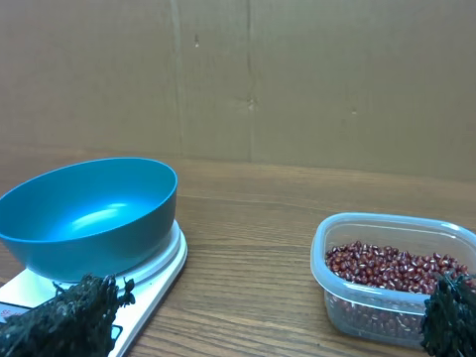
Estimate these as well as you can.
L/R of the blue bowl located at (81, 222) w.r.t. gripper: left
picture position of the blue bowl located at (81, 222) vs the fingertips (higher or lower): higher
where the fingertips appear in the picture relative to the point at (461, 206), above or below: below
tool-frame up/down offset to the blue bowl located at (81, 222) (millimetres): 134 down
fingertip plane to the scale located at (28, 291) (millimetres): 160
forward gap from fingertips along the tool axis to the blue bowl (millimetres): 246
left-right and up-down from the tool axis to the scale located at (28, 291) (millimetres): 240 left; 156 down
